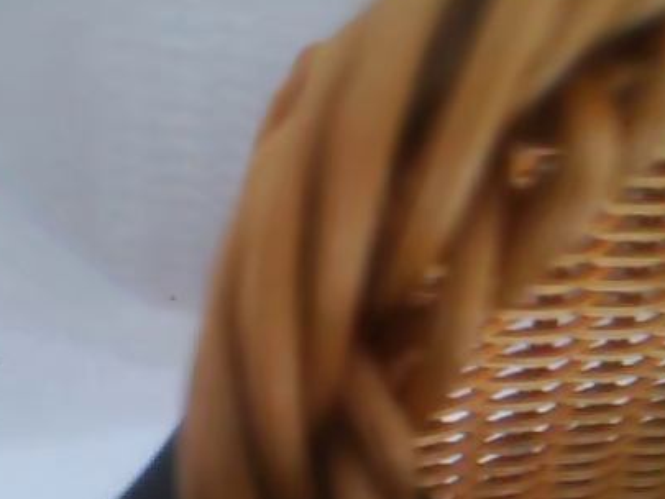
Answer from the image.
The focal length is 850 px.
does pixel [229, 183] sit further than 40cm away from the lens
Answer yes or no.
No.

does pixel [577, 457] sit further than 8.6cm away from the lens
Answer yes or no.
Yes.

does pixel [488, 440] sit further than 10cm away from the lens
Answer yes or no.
Yes.

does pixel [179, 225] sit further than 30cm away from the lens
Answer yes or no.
No.

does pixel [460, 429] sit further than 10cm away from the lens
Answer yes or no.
Yes.

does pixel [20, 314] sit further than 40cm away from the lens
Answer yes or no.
No.

